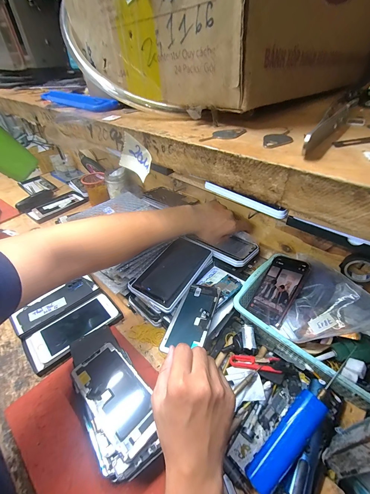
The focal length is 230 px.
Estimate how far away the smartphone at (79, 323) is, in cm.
47.1
